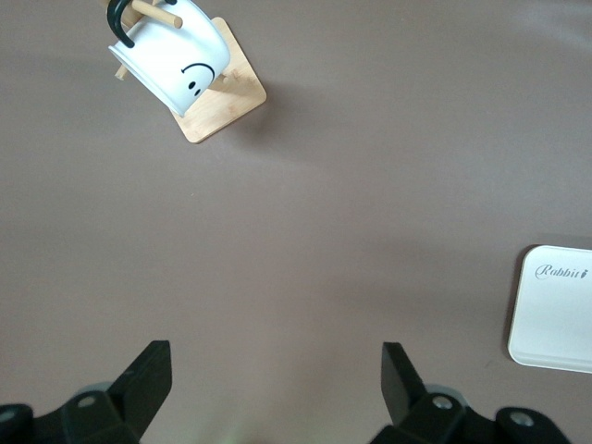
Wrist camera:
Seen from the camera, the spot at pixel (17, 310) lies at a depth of 0.692 meters.
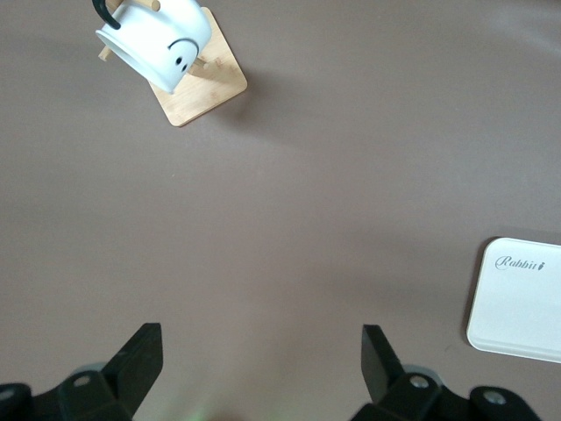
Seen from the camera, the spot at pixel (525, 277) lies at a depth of 0.629 meters.
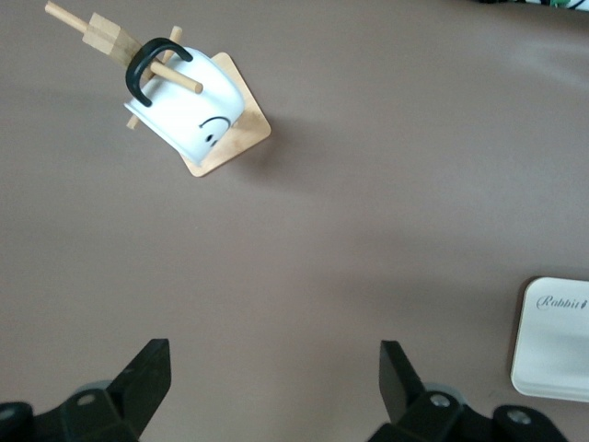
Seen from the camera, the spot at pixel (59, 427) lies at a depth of 0.099 meters.
